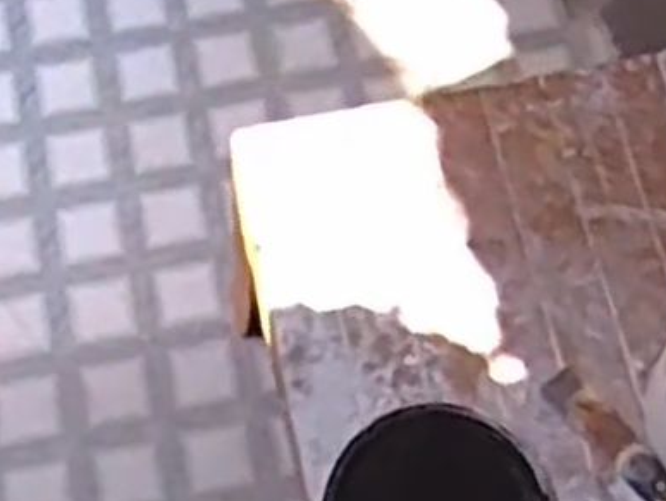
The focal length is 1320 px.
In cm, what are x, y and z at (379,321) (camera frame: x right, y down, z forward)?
(4.0, 6.0, 112.6)

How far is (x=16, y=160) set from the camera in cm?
168.0

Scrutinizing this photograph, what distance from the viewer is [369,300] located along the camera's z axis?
44.54 inches

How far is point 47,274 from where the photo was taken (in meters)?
1.63

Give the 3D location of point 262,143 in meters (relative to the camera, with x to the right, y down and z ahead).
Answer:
(-0.062, -0.095, 1.174)

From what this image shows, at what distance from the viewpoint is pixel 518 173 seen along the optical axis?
1.17 m

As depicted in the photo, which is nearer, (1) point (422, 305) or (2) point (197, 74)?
(1) point (422, 305)

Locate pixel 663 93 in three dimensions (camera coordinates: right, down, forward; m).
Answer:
(0.304, -0.144, 1.200)

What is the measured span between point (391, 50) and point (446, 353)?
2.336ft

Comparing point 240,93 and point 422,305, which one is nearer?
point 422,305

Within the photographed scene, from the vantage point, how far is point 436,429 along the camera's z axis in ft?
3.93

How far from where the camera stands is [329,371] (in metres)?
1.10

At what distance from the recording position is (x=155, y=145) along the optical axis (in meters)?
1.68

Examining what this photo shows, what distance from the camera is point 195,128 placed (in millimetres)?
1695

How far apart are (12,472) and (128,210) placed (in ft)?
1.12

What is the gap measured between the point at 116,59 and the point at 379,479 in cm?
77.9

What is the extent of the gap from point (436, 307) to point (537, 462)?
158mm

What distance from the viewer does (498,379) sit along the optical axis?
1.10m

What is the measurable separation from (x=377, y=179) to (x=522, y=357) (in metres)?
0.20

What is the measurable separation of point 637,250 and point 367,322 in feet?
0.80

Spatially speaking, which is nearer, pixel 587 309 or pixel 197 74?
pixel 587 309
